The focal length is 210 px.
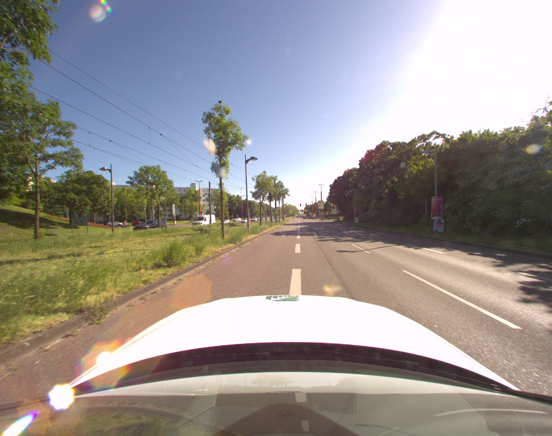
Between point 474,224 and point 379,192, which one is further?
point 379,192

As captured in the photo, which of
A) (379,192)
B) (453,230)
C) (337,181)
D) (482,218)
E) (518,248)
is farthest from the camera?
(337,181)

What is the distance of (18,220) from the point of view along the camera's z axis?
24.2 m

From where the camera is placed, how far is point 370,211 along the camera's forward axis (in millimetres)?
37705

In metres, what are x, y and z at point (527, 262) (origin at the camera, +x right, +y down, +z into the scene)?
(8.06, 1.46, 6.72)

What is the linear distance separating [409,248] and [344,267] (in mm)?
5558

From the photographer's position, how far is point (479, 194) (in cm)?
1615

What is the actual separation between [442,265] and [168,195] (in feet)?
91.0

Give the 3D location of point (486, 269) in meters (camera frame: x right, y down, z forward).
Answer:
(5.81, 1.46, 5.82)

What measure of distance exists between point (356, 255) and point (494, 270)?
3.77m

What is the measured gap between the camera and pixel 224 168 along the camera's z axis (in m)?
11.6

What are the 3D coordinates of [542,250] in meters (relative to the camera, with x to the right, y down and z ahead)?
(10.09, 1.27, 7.92)

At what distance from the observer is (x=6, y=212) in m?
25.6

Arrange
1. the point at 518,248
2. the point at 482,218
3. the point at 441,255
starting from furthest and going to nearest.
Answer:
the point at 482,218 → the point at 518,248 → the point at 441,255

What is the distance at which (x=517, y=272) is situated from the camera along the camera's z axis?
548 cm

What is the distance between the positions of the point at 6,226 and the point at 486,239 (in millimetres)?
41162

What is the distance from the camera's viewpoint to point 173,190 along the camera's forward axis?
25.3 metres

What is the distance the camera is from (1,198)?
2763 centimetres

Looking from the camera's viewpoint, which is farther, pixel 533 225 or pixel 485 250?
pixel 533 225

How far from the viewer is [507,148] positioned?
1580 centimetres

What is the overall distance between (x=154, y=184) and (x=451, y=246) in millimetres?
27434

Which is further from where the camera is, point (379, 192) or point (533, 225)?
point (379, 192)

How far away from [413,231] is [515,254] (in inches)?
372
